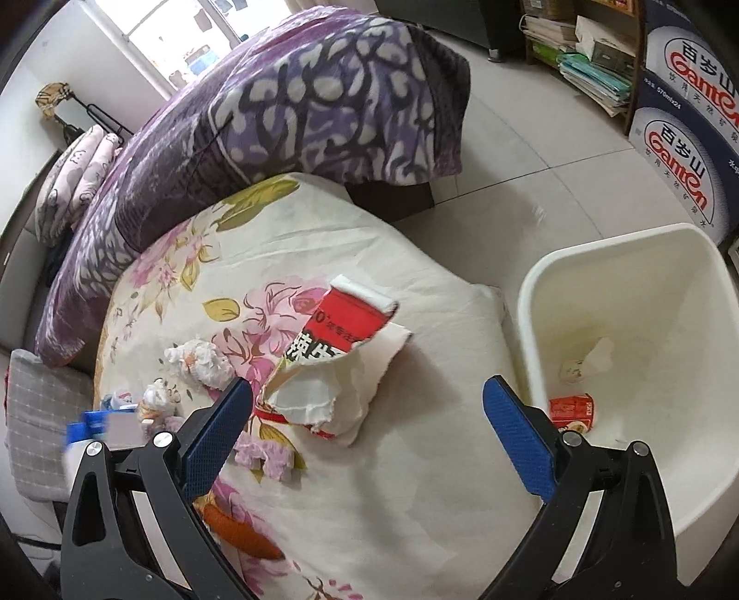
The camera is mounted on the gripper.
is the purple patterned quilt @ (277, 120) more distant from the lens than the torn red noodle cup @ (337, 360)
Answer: yes
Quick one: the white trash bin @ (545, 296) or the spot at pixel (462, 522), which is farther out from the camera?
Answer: the white trash bin @ (545, 296)
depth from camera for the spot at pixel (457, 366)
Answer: 152 mm
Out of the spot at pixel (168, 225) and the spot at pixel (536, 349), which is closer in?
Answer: the spot at pixel (536, 349)
